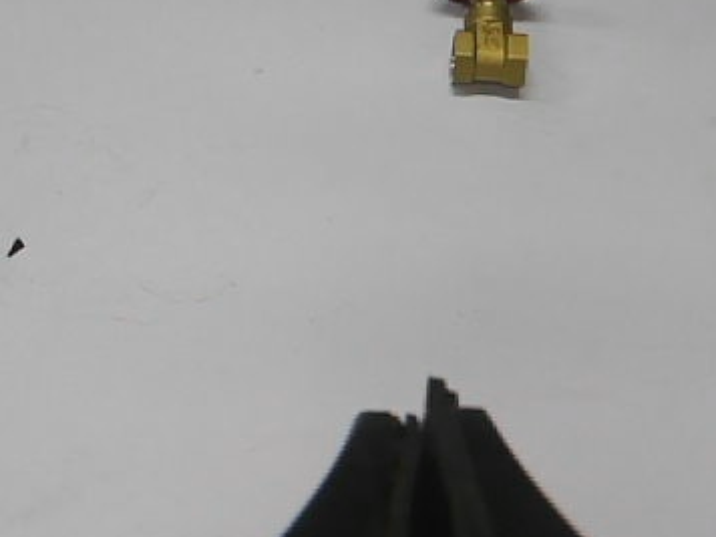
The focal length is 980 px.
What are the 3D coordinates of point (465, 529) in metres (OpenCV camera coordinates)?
(0.010, 0.024, 0.091)

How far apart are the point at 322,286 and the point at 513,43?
0.15 meters

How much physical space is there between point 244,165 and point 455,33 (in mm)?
115

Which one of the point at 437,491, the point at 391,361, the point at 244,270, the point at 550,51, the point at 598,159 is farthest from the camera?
the point at 550,51

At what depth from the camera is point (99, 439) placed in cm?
34.5

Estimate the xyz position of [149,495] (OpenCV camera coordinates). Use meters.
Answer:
(-0.068, 0.075, 0.333)

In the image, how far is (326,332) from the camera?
37.4 cm

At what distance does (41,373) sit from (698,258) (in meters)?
0.26

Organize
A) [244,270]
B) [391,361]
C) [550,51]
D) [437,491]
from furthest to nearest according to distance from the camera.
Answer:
[550,51]
[244,270]
[391,361]
[437,491]

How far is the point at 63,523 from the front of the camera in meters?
0.33

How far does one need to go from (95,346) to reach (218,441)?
0.201 ft

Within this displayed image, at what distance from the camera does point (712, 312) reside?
384mm

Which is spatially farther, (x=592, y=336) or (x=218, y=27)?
(x=218, y=27)

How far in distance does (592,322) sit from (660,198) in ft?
0.26

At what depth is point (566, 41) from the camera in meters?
0.48

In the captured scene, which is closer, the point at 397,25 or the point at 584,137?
the point at 584,137

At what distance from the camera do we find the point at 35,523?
1.072ft

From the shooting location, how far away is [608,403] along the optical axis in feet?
1.17

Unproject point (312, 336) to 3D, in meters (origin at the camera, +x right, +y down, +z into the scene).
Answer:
(-0.017, 0.026, 0.373)

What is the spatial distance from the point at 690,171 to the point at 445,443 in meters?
0.35

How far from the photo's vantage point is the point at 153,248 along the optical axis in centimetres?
39.7

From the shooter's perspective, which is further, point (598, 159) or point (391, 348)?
point (598, 159)

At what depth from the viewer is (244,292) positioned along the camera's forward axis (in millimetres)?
385
